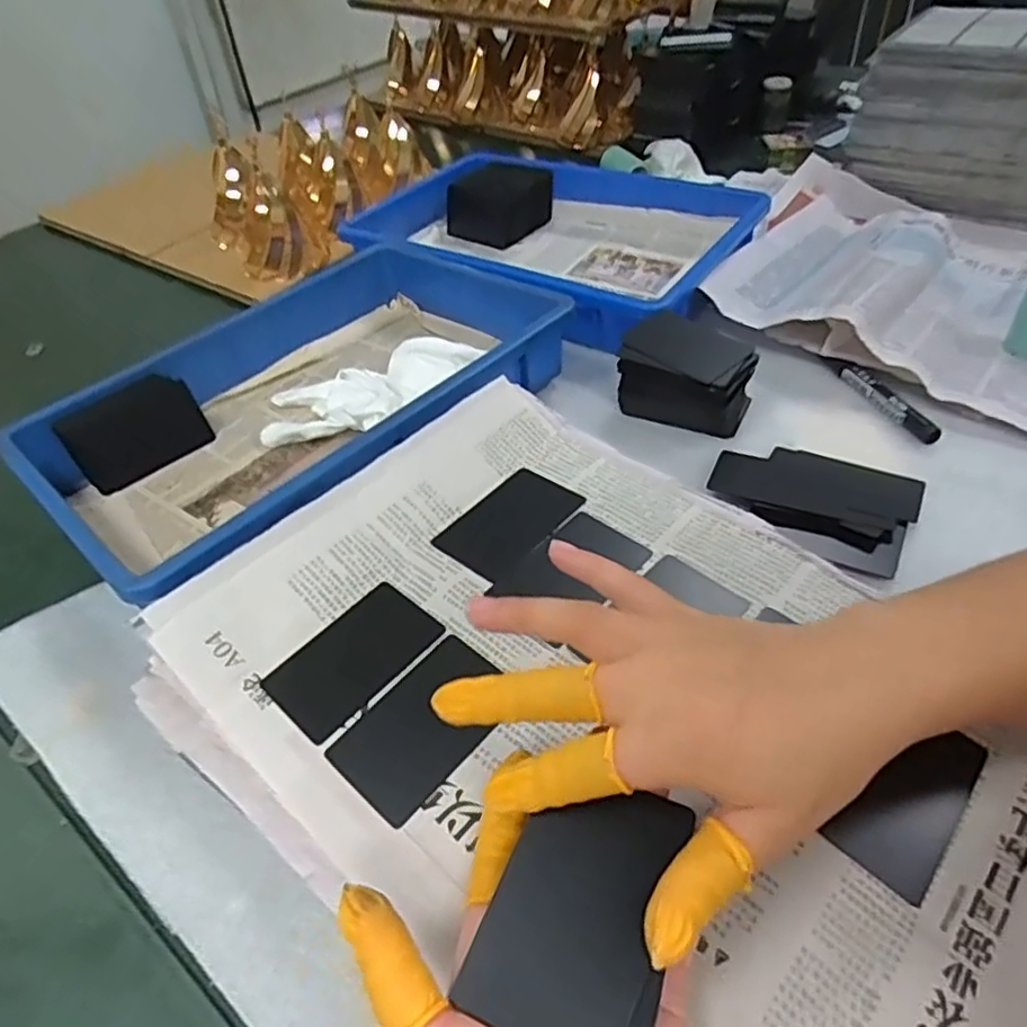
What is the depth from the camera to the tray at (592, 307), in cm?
71.7
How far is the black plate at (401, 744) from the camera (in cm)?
33.7
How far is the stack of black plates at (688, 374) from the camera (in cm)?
53.3
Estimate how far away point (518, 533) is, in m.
0.429
